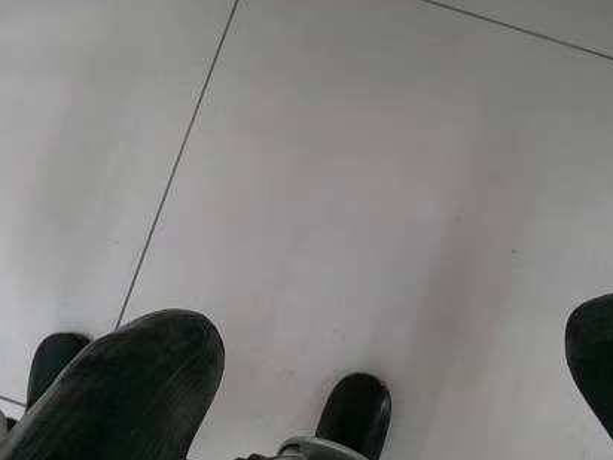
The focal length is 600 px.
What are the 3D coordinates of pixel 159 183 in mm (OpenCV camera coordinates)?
(-161, -50, 683)

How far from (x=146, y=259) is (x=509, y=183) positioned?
1.334 ft

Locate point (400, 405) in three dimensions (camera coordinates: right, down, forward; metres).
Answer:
(0.098, 0.182, 0.610)

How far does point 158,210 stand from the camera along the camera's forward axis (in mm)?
677

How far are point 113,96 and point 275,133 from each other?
0.194 m

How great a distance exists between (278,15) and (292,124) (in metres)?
0.138

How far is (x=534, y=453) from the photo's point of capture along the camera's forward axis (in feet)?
1.948

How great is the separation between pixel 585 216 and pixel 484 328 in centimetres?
16.9

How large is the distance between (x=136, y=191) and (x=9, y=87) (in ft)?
0.668

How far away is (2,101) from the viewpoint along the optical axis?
0.725 meters

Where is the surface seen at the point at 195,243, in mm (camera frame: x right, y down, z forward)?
(-119, 15, 663)

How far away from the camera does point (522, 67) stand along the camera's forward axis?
2.250 ft

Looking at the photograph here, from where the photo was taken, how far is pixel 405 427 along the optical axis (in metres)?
0.606

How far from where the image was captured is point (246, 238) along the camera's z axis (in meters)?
0.660

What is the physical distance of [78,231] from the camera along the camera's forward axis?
677mm

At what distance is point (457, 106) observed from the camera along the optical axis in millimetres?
681

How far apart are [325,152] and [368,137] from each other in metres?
0.051

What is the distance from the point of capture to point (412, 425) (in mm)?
606
